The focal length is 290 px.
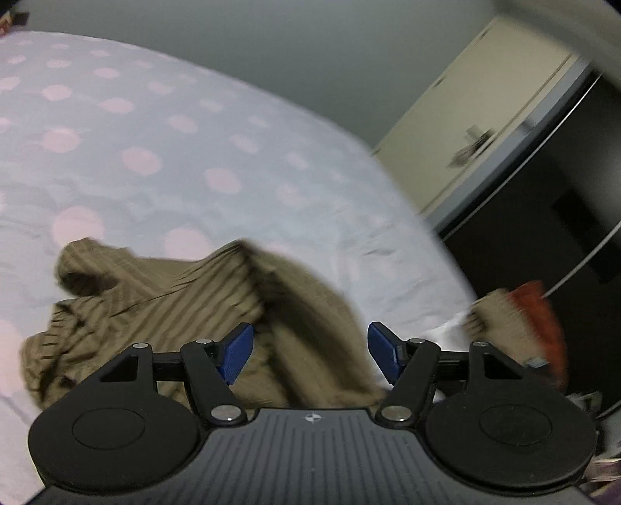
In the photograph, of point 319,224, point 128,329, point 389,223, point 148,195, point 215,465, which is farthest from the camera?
point 389,223

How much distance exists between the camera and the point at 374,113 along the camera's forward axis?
1886mm

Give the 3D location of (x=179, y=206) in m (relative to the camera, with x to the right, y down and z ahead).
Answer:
(-0.195, -0.068, 0.361)

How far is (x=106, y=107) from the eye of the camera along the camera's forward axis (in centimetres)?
37.1

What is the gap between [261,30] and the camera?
122.2cm

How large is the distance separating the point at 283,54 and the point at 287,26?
0.604 feet

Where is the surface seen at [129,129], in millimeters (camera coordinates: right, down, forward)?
(-330, -217, 381)

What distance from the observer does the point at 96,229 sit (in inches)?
9.98

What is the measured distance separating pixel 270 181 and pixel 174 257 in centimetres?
30.2

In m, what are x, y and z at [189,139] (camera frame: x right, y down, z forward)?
(-0.248, -0.220, 0.474)

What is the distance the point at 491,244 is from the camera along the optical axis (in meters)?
1.58

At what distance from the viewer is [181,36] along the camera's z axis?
1.09 m

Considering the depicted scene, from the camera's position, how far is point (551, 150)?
1.32 metres

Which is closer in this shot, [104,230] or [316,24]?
[104,230]

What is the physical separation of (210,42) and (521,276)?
226.5cm

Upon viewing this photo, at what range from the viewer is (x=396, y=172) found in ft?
7.15

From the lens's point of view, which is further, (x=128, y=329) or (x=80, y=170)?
(x=80, y=170)

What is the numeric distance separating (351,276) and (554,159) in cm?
178.4

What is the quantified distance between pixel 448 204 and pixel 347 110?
3.086 ft

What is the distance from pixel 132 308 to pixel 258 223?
258 mm

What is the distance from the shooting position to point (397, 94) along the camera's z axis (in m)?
1.75

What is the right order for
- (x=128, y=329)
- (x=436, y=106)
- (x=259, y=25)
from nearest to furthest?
(x=128, y=329)
(x=259, y=25)
(x=436, y=106)

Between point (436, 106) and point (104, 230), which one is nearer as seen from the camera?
point (104, 230)
